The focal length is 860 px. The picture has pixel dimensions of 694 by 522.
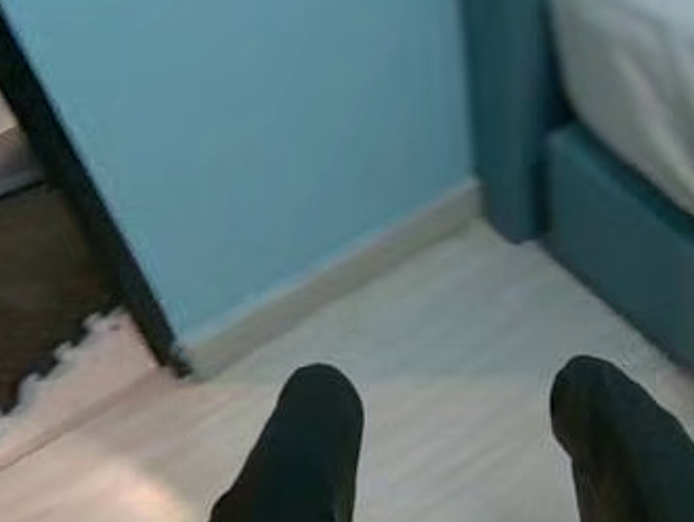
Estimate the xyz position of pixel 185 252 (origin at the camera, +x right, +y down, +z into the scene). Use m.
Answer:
(-0.163, -0.009, 0.875)

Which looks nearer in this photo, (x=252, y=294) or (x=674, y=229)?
(x=674, y=229)

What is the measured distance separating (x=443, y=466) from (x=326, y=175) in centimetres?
32.5

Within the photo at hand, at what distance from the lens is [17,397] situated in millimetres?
1040

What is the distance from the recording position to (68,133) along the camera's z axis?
736mm

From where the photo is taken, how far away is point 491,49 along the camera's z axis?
0.834m

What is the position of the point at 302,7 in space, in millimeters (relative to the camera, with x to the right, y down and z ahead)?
(-39, -226, 762)

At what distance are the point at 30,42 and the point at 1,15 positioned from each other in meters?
0.030

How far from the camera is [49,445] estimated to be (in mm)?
987

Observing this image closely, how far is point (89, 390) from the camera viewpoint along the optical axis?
1.028 m

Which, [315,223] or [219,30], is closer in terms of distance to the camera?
[219,30]

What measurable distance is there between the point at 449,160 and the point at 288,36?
0.281 meters

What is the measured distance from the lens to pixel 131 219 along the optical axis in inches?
32.23

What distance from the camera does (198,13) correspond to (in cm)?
71.8

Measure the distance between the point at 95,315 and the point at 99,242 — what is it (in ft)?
0.966

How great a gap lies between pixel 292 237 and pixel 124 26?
12.39 inches

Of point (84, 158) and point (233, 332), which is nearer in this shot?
point (84, 158)

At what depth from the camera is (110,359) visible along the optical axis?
105.3 centimetres

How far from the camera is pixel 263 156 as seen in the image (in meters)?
0.847

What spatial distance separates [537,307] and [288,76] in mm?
391

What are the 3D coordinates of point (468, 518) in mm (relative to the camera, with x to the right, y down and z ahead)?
(118, 251, 824)
